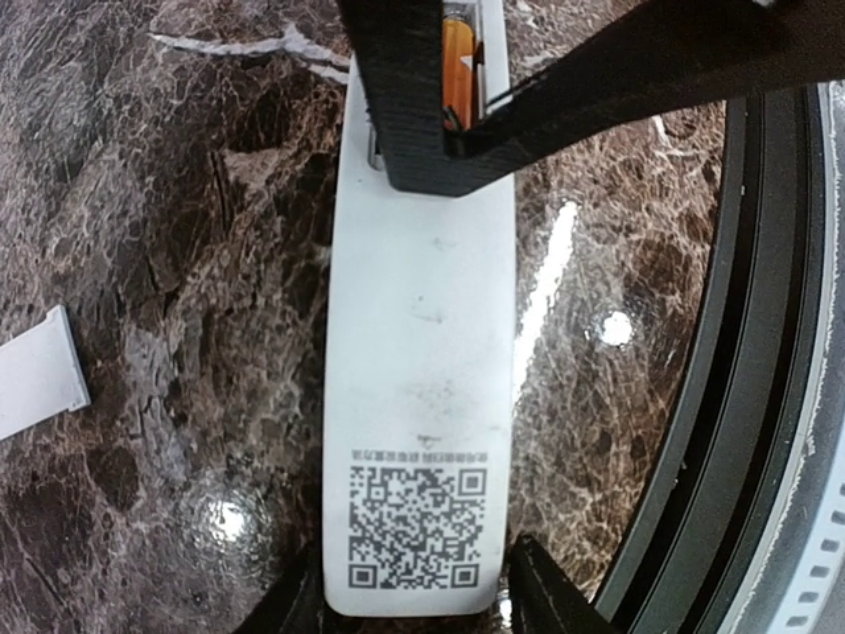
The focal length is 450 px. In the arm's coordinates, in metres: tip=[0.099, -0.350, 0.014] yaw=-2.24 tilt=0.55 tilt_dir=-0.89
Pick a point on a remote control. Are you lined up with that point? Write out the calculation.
Remote control: at (420, 330)
Spot straight below the gripper: (422, 559)
Error right in the picture ~ -0.001 m
Error up in the picture ~ 0.050 m
Picture right, in the arm's axes = (cos(yaw), sin(yaw)) = (cos(-2.24), sin(-2.24)) = (-0.620, -0.784)
Picture up, in the arm's axes = (-sin(yaw), cos(yaw)) = (0.784, -0.620)
Move = error right * picture right + error up * picture up = -0.001 * (-0.620, -0.784) + 0.050 * (0.784, -0.620) = (0.040, -0.030) m
New position = tip + move = (0.099, -0.350) + (0.040, -0.030) = (0.139, -0.380) m
Distance to move = sqrt(0.040**2 + (-0.030)**2) = 0.050 m
Lined up (within 0.02 m)? 0.050 >= 0.02, so no
